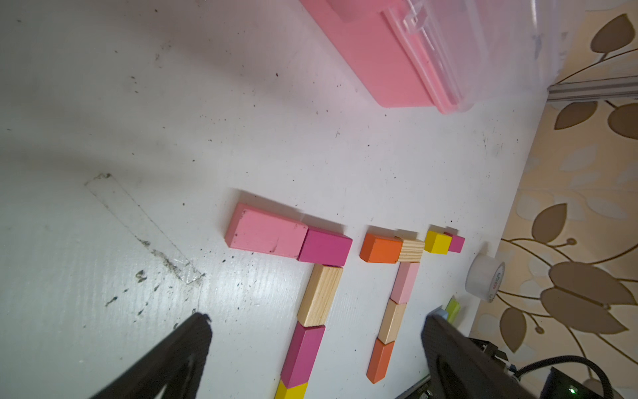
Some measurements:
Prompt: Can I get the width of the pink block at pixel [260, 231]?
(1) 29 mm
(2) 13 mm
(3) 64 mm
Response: (1)

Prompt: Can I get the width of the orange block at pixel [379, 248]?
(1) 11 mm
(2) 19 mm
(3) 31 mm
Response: (3)

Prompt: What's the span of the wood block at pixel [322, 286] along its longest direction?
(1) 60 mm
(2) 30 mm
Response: (1)

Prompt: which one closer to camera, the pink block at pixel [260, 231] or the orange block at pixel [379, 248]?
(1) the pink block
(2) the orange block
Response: (1)

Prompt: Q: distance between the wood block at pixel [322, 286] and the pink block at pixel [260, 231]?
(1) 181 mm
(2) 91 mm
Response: (2)

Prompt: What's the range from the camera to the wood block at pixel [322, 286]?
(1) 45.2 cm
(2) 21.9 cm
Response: (2)

